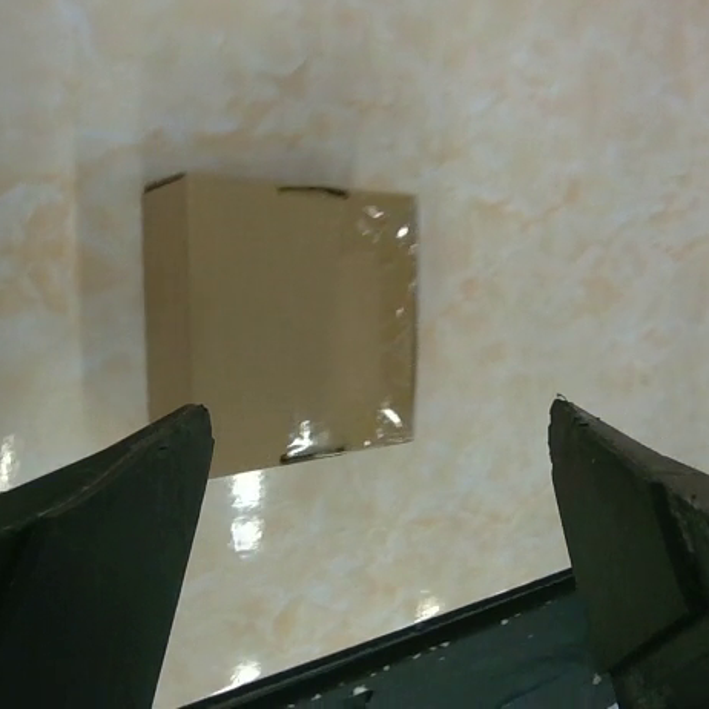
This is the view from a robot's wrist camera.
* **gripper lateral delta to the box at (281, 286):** left by 1.4 inches
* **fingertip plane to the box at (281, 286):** 3.2 inches
